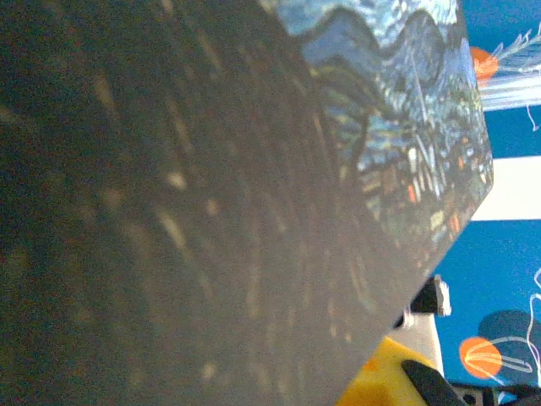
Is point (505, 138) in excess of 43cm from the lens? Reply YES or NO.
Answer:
YES
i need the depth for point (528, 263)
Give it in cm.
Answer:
~55.0cm
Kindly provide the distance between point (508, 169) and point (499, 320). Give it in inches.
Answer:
~10.3in
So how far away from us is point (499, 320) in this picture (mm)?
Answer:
~543mm
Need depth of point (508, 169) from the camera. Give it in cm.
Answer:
~59.1cm
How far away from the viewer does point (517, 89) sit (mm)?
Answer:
~593mm
